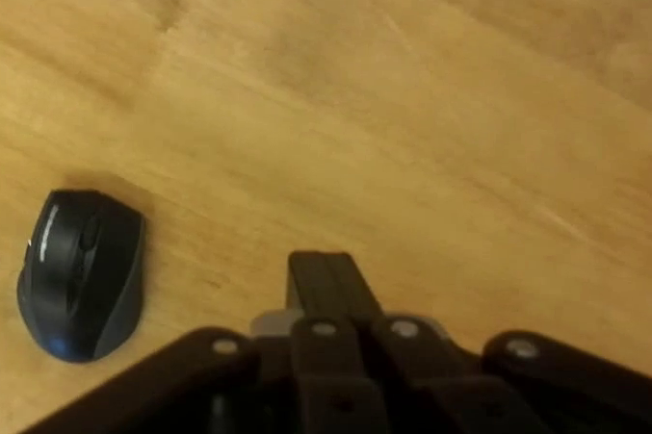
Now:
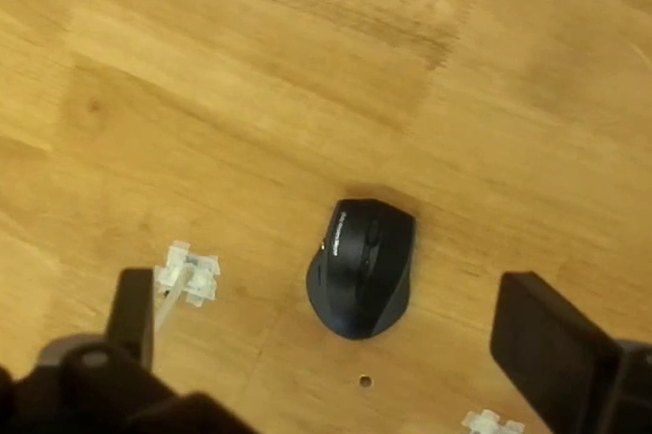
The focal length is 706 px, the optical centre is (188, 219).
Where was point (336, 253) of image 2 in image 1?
[43, 257]
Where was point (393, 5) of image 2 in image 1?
out of view
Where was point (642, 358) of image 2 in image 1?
on the gripper
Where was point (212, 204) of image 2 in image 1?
out of view
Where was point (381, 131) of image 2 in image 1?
[105, 105]
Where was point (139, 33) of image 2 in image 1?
out of view
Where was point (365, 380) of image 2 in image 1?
hidden
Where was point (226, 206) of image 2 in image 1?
out of view
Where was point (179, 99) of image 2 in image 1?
out of view
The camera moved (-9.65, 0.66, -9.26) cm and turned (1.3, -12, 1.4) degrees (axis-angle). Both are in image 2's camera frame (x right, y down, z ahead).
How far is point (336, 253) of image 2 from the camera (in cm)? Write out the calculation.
In image 1: (43, 257)
Lens distortion: small
Without the rotation = (43, 257) rotated by (-1.3, 12, -1.4) degrees = (194, 274)
Shift in x = 194 − 336 = -142 px
Pixels from centre = 194 − 188 = 6 px
Depth = (focal length × move right − pixels from centre × move ahead) / shift = (706 × (-9.65) − 6 × (-9.26)) / (-142) = (-6812.9 − (-55.56)) / (-142) = -6757.34 / (-142) = 47.6 cm
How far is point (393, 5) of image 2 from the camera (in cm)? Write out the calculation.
In image 1: out of view, so can't triangulate
Estimated depth ≈ 45.5 cm
